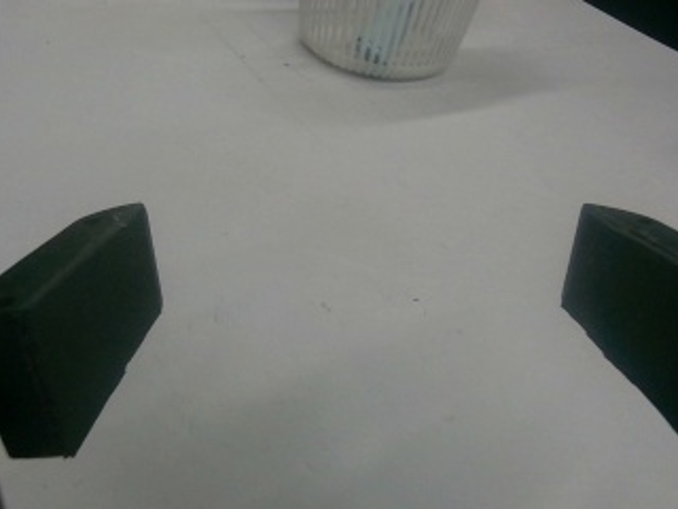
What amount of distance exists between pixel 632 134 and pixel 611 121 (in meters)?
0.020

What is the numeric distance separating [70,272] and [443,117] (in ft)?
0.958

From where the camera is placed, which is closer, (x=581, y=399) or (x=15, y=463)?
(x=15, y=463)

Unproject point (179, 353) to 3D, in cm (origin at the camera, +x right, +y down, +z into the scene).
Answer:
(-5.5, 3.4, 15.8)

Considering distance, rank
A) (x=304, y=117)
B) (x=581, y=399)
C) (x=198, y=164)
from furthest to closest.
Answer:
(x=304, y=117) → (x=198, y=164) → (x=581, y=399)

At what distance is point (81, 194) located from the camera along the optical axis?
0.655 feet

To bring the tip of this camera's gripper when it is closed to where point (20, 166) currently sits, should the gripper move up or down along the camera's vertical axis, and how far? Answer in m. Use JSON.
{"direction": "up", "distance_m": 0.035}

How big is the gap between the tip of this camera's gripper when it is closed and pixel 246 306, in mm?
84

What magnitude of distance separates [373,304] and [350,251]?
0.030m

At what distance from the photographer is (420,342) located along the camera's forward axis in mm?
182

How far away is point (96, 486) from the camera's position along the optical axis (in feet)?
0.413

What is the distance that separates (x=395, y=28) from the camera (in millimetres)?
302

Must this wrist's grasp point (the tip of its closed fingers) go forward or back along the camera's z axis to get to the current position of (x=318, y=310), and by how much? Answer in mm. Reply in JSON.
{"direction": "forward", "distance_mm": 75}

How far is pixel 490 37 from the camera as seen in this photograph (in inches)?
18.12

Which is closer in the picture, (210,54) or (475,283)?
(475,283)

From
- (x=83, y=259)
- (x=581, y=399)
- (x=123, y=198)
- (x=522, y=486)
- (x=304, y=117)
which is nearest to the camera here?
(x=83, y=259)

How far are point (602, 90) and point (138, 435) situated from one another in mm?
470

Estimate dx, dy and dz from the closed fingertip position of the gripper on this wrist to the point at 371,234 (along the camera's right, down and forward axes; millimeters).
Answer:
(11, -5, 112)

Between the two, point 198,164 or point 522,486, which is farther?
point 198,164

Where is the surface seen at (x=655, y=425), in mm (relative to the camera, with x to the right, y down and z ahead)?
(124, 67, 178)

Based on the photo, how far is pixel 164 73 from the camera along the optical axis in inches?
11.16

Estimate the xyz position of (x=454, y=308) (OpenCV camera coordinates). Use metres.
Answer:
(0.050, 0.023, 0.198)

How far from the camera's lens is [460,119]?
0.322 metres

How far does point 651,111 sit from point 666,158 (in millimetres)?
90

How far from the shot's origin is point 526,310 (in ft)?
0.677

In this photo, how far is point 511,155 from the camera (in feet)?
0.986

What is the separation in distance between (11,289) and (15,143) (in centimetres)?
19.4
